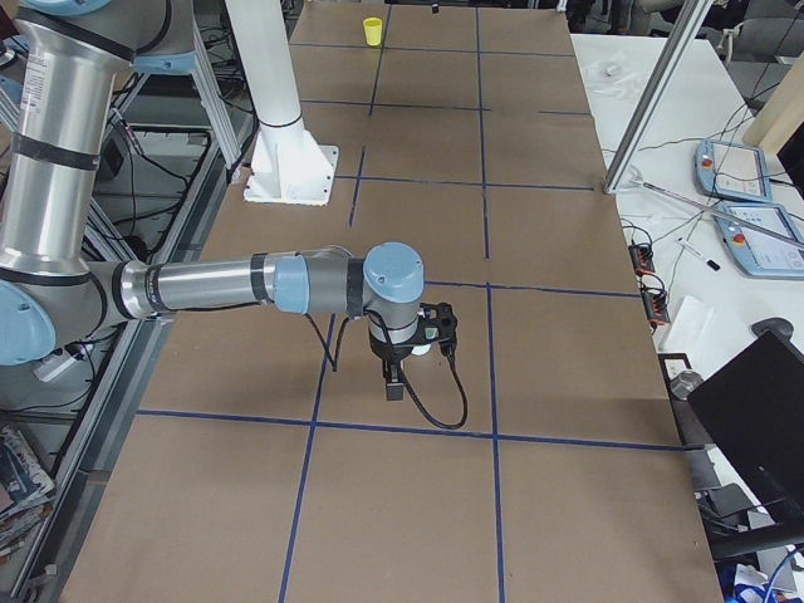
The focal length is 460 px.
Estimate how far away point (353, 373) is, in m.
1.093
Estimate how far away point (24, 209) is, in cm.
55.6
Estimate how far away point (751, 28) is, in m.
2.602
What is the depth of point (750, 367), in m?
0.814
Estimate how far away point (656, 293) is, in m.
1.297
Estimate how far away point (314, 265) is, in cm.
59.7
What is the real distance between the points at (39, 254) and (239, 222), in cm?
80.9
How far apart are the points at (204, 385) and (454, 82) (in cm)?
142.8
